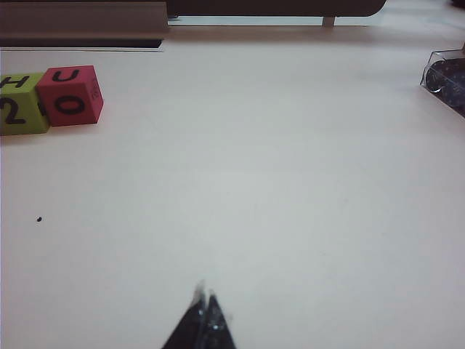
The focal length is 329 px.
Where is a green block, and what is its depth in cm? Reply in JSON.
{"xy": [22, 106], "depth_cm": 34.7}
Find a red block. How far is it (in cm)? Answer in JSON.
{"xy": [70, 95], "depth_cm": 36.1}
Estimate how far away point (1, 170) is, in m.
0.320
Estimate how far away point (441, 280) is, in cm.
22.3
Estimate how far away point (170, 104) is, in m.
0.425
